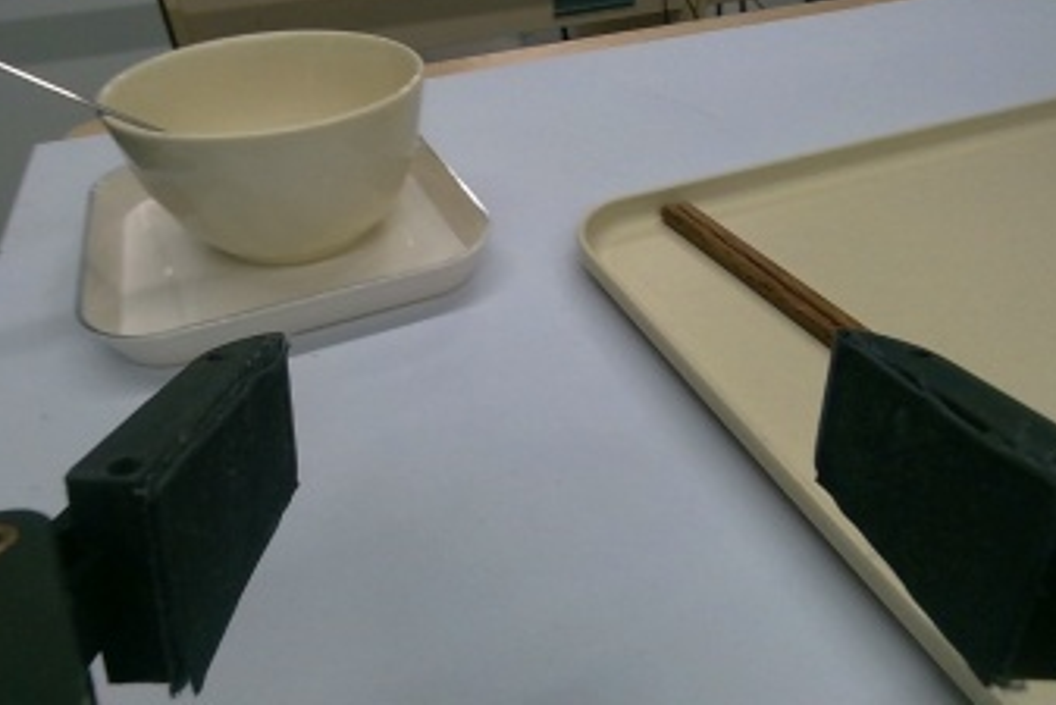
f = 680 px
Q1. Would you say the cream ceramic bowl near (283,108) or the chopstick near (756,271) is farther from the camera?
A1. the cream ceramic bowl

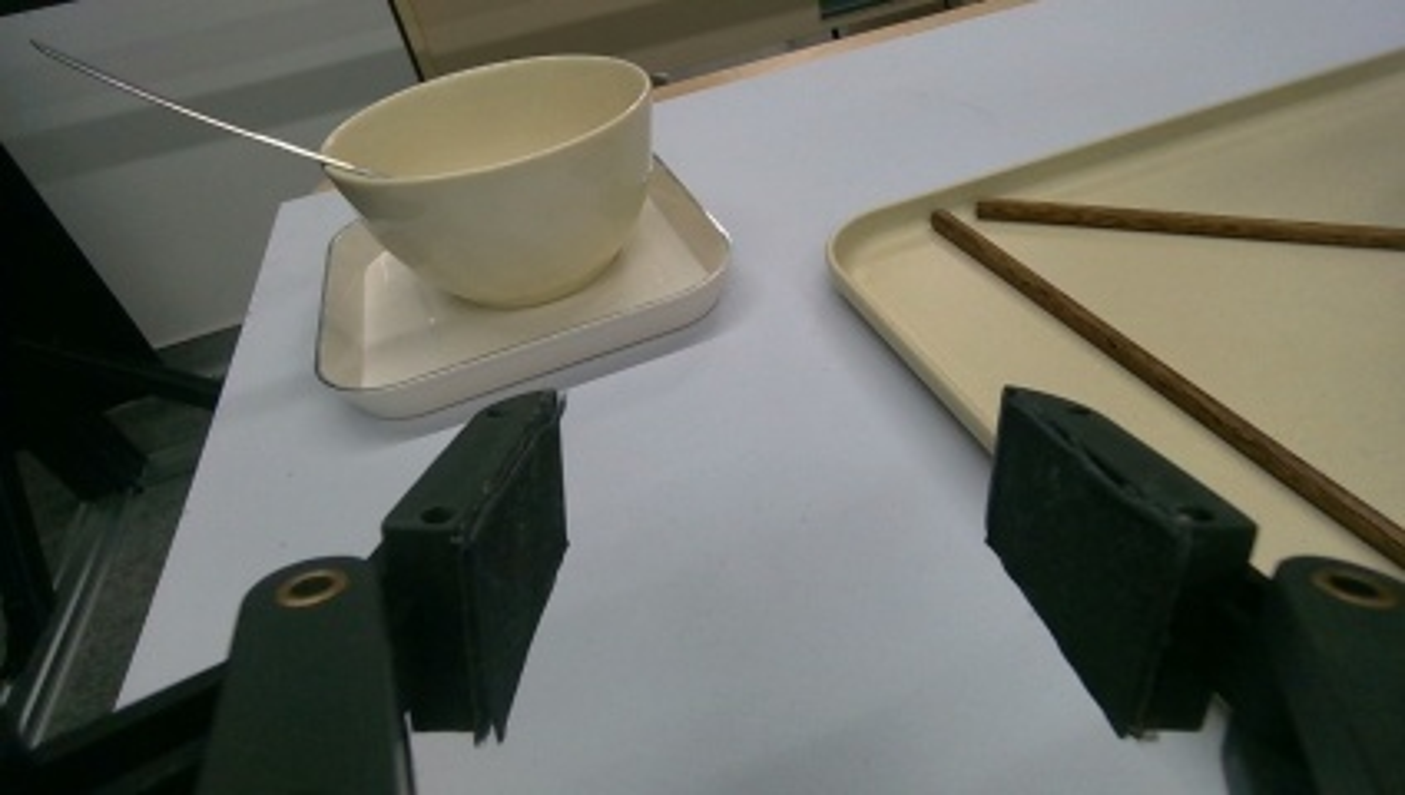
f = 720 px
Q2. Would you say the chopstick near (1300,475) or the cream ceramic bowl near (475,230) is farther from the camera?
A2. the cream ceramic bowl

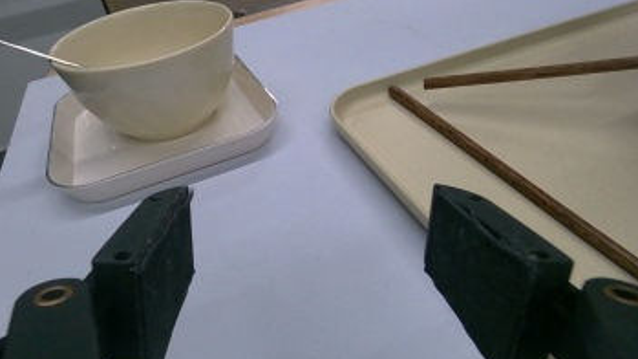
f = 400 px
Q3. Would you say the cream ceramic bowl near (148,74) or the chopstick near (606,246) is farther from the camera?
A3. the cream ceramic bowl

